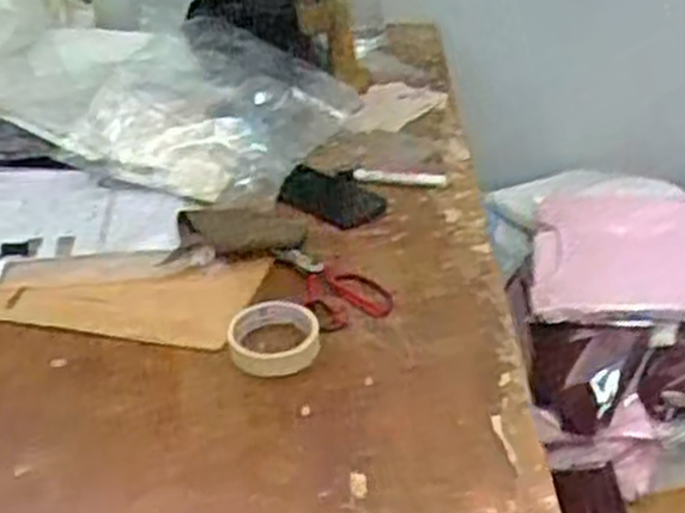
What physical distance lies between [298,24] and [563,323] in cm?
58.9

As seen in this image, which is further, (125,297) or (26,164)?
(26,164)

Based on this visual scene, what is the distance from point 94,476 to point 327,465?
0.199 metres

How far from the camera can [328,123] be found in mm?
1304

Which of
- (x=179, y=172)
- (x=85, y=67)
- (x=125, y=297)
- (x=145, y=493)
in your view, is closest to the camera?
(x=145, y=493)

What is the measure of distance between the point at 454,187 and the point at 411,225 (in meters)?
0.097

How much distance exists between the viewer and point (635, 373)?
1.385 metres

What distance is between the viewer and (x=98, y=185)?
1188 millimetres

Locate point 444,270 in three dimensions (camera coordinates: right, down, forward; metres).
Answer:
(0.112, 0.016, 1.045)

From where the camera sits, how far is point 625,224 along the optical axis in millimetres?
1554

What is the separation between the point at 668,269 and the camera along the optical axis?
58.93 inches

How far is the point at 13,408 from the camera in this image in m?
0.885

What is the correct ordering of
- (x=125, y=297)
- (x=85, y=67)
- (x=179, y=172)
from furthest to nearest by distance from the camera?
1. (x=85, y=67)
2. (x=179, y=172)
3. (x=125, y=297)

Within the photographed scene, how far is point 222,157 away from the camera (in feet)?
3.934

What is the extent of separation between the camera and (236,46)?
1303 millimetres

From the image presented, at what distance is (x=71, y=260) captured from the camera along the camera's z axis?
107.5 centimetres

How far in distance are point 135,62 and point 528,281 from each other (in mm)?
672

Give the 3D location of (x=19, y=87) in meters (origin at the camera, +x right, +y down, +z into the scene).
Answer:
(-0.448, -0.235, 1.335)

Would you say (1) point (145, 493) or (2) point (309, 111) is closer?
(1) point (145, 493)

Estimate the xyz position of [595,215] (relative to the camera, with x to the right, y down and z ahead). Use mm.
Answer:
(419, -67, 1574)

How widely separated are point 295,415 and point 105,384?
0.195 m

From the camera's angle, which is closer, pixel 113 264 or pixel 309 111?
pixel 113 264

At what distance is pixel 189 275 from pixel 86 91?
42.1 centimetres
